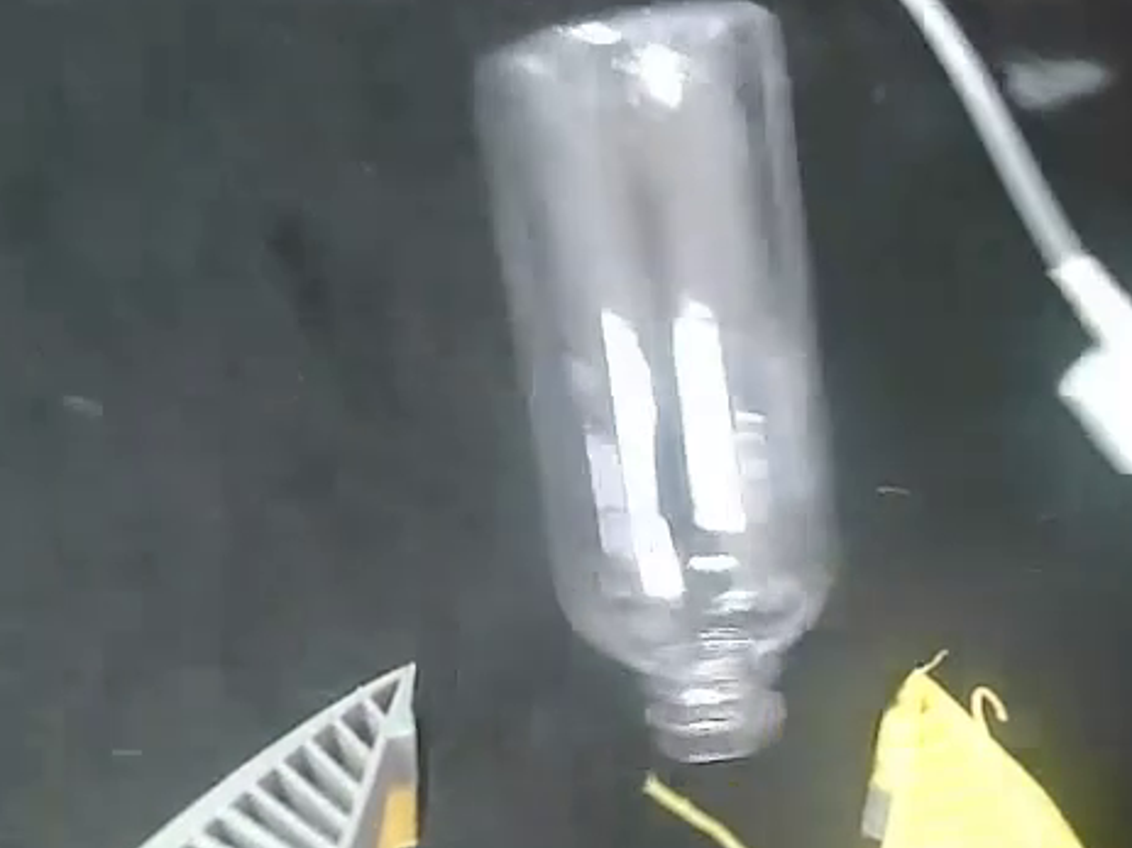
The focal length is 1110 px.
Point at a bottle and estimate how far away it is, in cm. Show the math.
Location: (634, 125)
Opposite edges: (620, 14), (732, 755)
Apparent size = sqrt((732 - 620)^2 + (755 - 14)^2) = 749 px
Real size: about 13.3 cm
Distance = focal length * real size / apparent size = 1110 * 13.3 / 749 = 19.7 cm
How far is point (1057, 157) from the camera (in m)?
0.181
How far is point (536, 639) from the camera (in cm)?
21.2
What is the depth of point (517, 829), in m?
0.223
